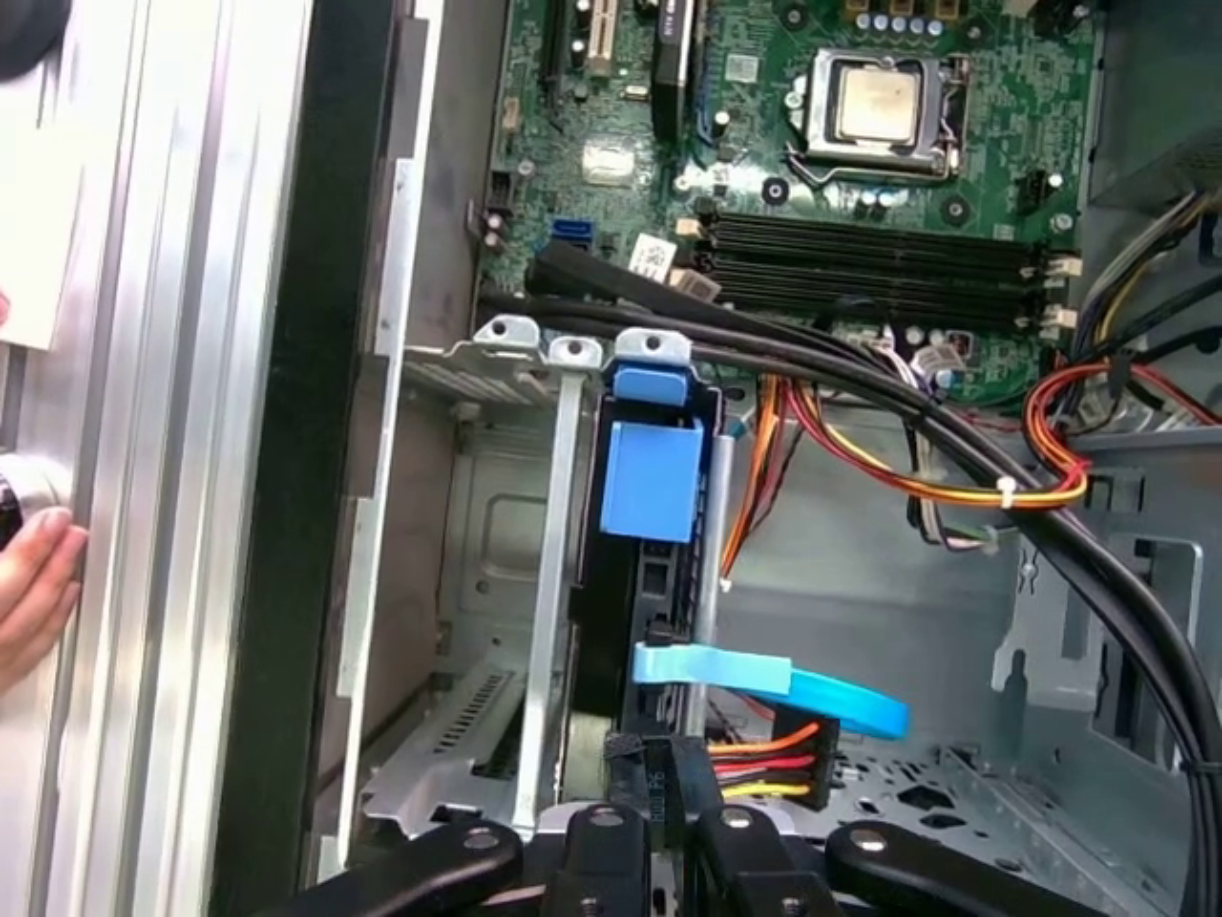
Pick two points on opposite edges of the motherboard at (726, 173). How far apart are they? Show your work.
Real size: about 24.5 cm
Endpoints: (493, 150), (1077, 208)
Size in pixels = sqrt((1077 - 493)^2 + (208 - 150)^2) = 587 px
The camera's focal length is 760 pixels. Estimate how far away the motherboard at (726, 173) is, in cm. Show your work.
Distance = focal length * real size / size in pixels = 760 * 24.5 / 587 = 31.7 cm
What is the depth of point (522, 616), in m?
0.327
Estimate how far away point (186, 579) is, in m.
0.338
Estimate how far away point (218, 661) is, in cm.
33.7
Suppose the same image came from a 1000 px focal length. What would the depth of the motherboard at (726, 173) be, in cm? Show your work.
Distance = focal length * real size / size in pixels = 1000 * 24.5 / 587 = 41.7 cm
